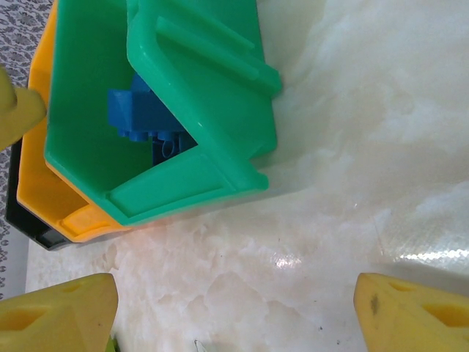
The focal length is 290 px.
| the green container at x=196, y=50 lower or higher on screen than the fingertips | Higher. |
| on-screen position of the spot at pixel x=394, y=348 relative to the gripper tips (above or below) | Below. |
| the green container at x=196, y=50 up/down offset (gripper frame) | Up 6.9 centimeters. |
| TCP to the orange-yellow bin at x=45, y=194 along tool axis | 16.2 centimeters. |
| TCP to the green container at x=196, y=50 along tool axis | 4.4 centimeters. |
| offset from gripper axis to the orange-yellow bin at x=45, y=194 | Left 17.4 centimeters, down 5.4 centimeters. |
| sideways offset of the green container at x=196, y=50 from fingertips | Left 1.4 centimeters. |
